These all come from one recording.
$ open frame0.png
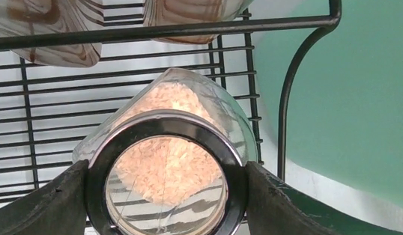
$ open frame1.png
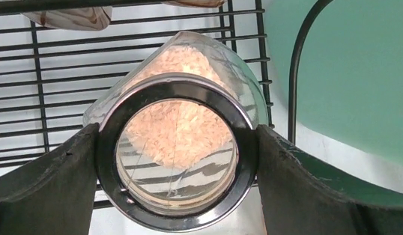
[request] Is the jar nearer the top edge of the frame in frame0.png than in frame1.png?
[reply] no
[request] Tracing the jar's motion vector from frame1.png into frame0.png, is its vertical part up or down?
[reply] down
